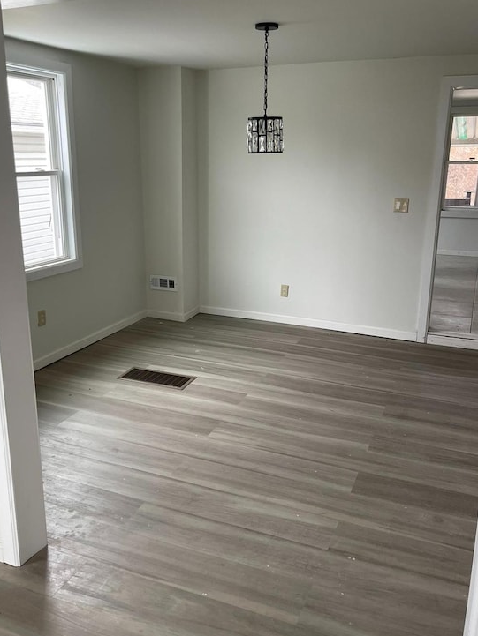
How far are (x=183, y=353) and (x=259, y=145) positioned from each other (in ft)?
5.76

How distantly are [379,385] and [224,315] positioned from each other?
6.73 ft

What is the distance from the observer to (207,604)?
207 centimetres

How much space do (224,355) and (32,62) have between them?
2.54 m

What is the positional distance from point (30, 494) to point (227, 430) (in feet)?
4.39

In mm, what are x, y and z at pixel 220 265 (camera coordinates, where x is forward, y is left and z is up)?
(5509, 182, 522)

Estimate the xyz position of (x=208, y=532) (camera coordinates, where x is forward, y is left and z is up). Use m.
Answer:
(2.46, 0.13, -0.93)

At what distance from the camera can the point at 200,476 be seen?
2.87m

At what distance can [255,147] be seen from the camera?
385 cm

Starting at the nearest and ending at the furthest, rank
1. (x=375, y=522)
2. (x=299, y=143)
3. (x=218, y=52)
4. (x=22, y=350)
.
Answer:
(x=22, y=350) < (x=375, y=522) < (x=218, y=52) < (x=299, y=143)

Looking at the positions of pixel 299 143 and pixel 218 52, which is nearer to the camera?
pixel 218 52

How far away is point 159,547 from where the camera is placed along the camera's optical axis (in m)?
2.36

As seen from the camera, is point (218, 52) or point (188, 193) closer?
point (218, 52)

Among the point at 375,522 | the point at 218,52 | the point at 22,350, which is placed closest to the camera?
the point at 22,350

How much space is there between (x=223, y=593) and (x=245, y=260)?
3631 mm

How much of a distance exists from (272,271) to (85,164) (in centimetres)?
193

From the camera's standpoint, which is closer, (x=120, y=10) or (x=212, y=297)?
(x=120, y=10)

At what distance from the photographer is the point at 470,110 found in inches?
331

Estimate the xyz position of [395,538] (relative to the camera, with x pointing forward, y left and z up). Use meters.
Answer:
(2.44, -0.67, -0.95)

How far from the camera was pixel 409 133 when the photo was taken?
4553 millimetres

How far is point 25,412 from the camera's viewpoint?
2.14 m

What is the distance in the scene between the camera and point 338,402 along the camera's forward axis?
12.2ft

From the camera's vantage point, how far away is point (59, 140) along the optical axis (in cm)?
421
